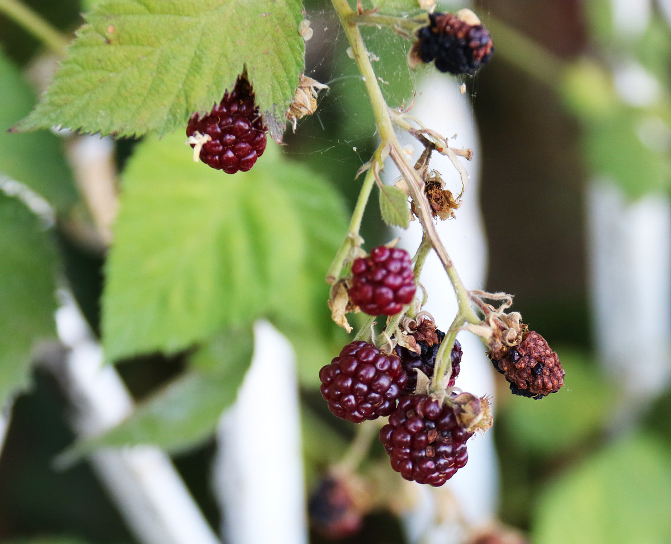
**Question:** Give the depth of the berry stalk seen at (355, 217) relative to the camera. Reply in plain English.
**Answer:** The camera is separated from the berry stalk seen at (355, 217) by 18.4 cm.

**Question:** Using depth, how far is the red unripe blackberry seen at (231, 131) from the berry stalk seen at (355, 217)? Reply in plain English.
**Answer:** Between the red unripe blackberry seen at (231, 131) and the berry stalk seen at (355, 217), the distance is 3.0 cm.

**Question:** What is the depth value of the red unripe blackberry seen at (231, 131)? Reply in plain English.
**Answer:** The range from the camera to the red unripe blackberry seen at (231, 131) is 19.0 cm.

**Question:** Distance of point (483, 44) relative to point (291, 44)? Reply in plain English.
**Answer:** Between point (291, 44) and point (483, 44), the distance is 3.7 cm.

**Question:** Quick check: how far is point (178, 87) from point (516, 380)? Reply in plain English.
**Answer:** Point (516, 380) lies at a distance from point (178, 87) of about 8.6 cm.

